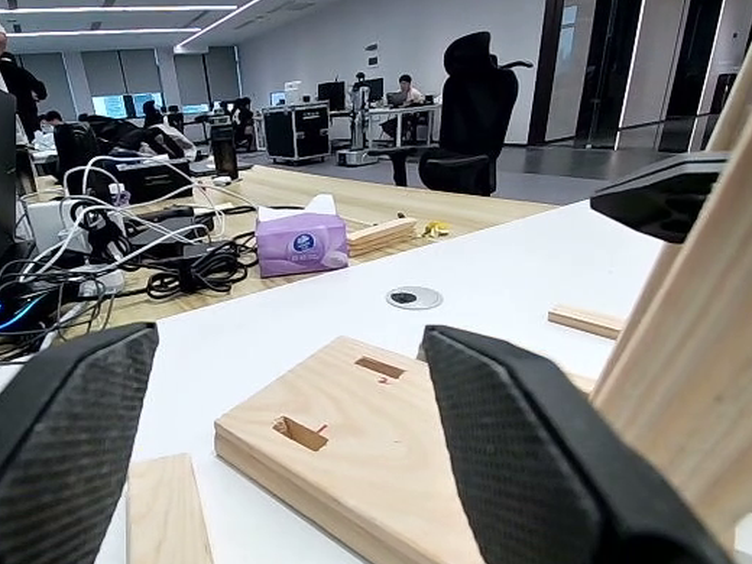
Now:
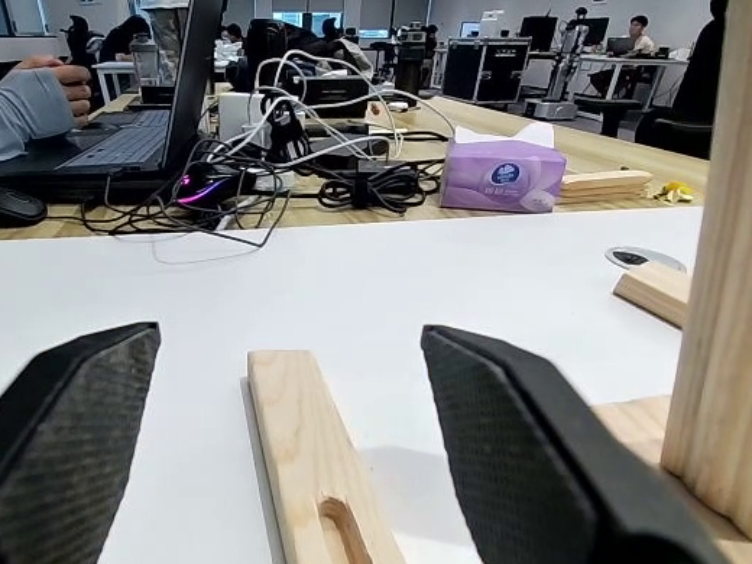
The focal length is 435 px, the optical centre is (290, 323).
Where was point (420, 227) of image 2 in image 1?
[241, 303]
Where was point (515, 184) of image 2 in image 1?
[313, 249]
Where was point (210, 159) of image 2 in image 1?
[22, 279]
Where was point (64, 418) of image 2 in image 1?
on the gripper
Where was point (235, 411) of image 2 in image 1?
hidden
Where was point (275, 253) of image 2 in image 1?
hidden
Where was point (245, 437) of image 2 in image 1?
out of view
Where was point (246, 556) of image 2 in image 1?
out of view
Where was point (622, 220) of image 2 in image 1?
[399, 263]
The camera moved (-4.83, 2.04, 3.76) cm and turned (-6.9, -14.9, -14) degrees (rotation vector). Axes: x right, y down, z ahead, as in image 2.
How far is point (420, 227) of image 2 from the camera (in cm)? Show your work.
Match in image 1: (241, 303)
Lens distortion: small
Without the rotation = (241, 303) rotated by (6.9, 14.9, 14) degrees = (367, 252)
Shift in x = 367 - 420 = -53 px
Pixels from centre = 367 - 290 = 77 px
Depth = (focal length × move right - pixels from centre × move ahead) / shift = (435 × (-4.83) - 77 × 3.76) / (-53) = (-2101.05 - 289.52) / (-53) = -2390.57 / (-53) = 45.1 cm
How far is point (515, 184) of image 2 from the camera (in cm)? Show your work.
Match in image 1: (313, 249)
Lens distortion: small
Without the rotation = (313, 249) rotated by (6.9, 14.9, 14) degrees = (458, 211)
Shift in x = 458 - 515 = -57 px
Pixels from centre = 458 - 290 = 168 px
Depth = (focal length × move right - pixels from centre × move ahead) / shift = (435 × (-4.83) - 168 × 3.76) / (-57) = (-2101.05 - 631.68) / (-57) = -2732.73 / (-57) = 47.9 cm
